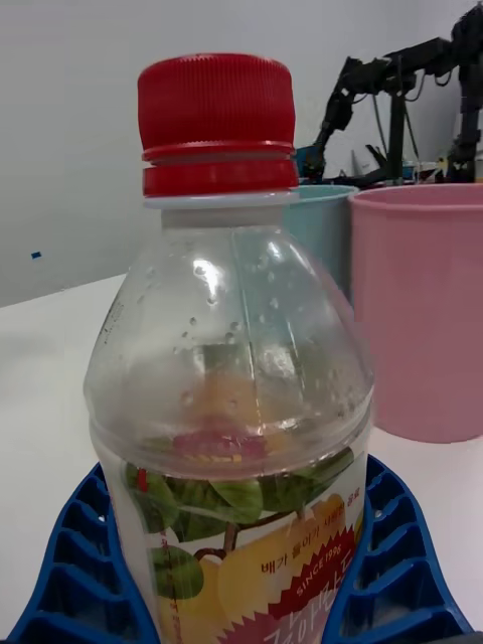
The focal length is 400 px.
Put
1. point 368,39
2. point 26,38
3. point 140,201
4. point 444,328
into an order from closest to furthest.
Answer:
point 444,328, point 26,38, point 140,201, point 368,39

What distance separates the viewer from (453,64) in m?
0.756

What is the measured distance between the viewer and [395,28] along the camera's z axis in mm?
2385

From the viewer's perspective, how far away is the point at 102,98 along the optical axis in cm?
132.4

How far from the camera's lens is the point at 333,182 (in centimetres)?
116.3

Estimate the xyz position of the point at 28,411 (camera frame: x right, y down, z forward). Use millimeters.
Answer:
(-252, 104, 474)

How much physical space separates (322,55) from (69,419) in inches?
88.56

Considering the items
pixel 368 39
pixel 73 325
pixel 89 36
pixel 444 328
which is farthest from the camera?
pixel 368 39

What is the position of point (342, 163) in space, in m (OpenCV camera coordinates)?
(0.644, -0.990, 2.404)

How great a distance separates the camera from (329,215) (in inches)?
15.53

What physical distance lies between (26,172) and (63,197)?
0.133 meters

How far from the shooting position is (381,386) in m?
0.382

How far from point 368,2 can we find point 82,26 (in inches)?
68.69

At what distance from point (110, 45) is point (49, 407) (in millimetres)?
1332

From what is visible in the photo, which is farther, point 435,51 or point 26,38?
point 26,38

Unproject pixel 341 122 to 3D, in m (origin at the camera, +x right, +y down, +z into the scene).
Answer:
(0.268, -0.522, 1.006)

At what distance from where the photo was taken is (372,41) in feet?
7.424

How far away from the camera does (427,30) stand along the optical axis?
263.9cm

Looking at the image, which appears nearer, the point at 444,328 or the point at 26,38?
the point at 444,328

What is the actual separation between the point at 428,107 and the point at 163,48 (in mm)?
2333

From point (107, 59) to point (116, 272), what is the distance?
28.24 inches

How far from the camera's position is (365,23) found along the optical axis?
7.148 ft
